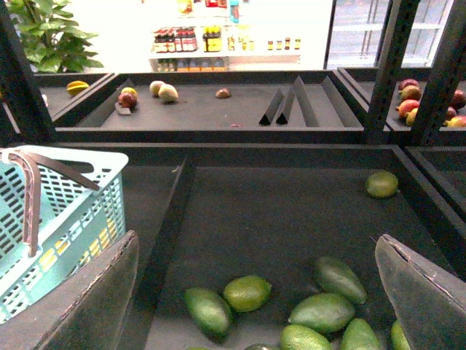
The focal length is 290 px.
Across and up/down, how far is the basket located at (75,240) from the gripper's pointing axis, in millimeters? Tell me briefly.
Move 254 millimeters to the left and 238 millimeters down.
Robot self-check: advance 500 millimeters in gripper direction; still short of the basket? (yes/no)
No.
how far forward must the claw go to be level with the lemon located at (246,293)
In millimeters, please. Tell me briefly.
The lemon located at (246,293): 252 millimeters.
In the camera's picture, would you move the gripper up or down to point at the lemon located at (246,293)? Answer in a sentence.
Shift down, then it points at the lemon located at (246,293).
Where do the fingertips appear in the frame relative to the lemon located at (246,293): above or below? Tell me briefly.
The fingertips appear above the lemon located at (246,293) in the frame.
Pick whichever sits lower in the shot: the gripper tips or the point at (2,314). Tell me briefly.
In the shot, the point at (2,314) appears lower than the gripper tips.
